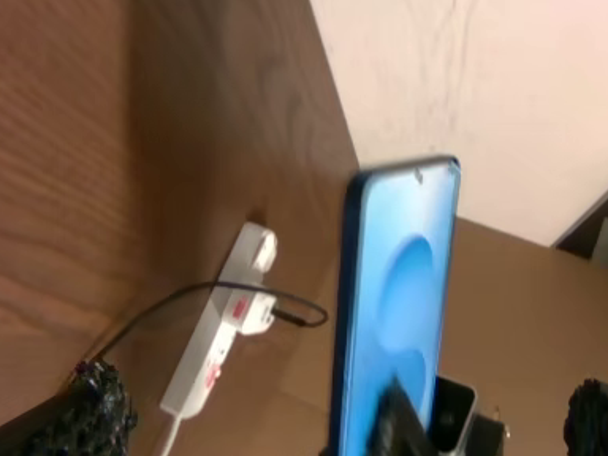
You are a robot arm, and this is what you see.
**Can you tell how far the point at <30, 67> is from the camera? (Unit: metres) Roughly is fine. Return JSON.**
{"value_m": 0.26}

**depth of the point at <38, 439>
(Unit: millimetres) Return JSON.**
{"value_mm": 75}

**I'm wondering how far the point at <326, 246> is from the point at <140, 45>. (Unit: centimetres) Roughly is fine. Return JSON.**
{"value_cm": 64}

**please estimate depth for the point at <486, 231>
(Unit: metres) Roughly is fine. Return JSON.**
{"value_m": 0.91}

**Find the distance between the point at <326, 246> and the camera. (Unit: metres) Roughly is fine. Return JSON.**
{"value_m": 0.93}

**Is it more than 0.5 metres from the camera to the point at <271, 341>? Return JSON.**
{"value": true}

